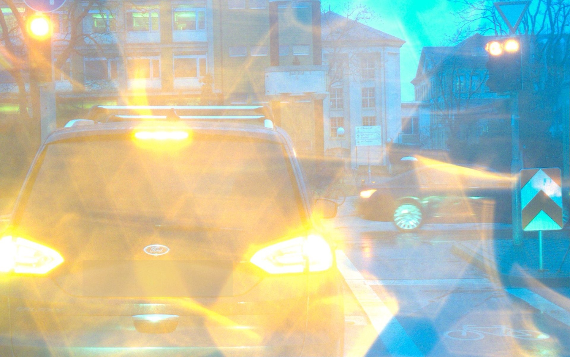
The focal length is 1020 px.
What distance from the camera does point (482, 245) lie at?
1250 centimetres

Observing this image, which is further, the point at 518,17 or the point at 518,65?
the point at 518,17

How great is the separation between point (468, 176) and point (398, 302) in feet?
5.85

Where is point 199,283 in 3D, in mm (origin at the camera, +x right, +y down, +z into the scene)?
(-384, 496, 4706)

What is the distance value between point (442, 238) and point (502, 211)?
2.65 feet

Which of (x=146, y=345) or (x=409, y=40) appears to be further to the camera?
(x=409, y=40)

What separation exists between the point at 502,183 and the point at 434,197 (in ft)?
2.78

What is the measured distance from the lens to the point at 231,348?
4.69 m

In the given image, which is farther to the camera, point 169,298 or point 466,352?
point 466,352

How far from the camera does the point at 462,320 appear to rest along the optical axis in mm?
12446

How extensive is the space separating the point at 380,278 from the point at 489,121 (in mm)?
2345

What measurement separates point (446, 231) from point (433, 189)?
1.77ft

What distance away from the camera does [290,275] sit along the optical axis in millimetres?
4923

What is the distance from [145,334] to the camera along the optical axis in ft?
15.3

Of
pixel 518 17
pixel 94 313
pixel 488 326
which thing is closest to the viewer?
pixel 94 313

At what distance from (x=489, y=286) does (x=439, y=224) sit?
97 cm

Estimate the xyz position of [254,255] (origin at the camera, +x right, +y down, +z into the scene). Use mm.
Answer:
(-134, 372, 4717)

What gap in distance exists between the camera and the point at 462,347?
40.7ft

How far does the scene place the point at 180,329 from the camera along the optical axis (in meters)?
4.70

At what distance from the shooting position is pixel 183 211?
4.76 metres

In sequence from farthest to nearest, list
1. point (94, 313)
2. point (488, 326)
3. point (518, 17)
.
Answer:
point (518, 17) > point (488, 326) > point (94, 313)

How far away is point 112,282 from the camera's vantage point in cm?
473

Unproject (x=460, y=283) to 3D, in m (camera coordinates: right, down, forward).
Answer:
(2.19, 1.33, 12.56)
